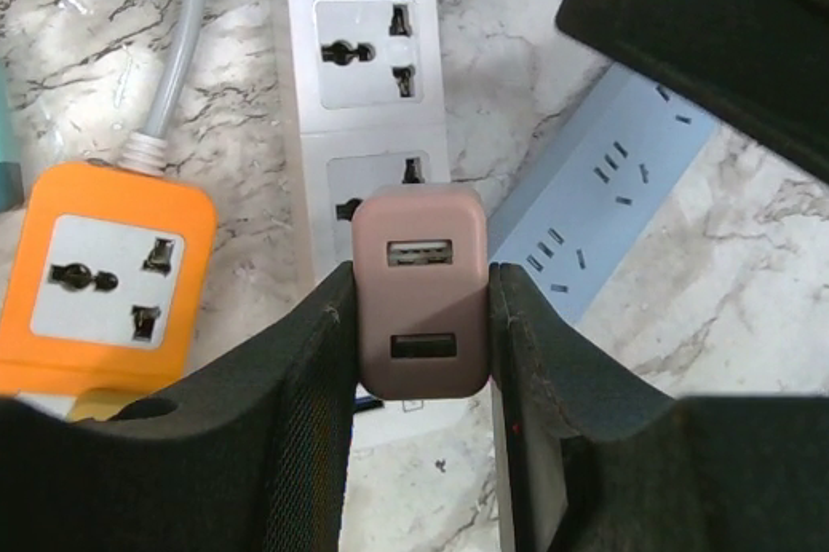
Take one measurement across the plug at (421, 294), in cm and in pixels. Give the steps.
Physical span ≈ 4.1 cm
Edges: (417, 185), (426, 397)
Span in the image = √((426 − 417)² + (397 − 185)²) = 212 px
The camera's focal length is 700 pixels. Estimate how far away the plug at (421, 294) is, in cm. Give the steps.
Distance from the camera = focal length × physical span / span in the image = 700 × 4.1 / 212 = 13.5 cm
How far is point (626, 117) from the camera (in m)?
0.26
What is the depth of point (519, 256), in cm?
24.7
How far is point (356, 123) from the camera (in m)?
0.22
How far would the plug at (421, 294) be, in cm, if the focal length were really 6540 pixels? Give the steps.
Distance from the camera = focal length × physical span / span in the image = 6540 × 4.1 / 212 = 126.5 cm
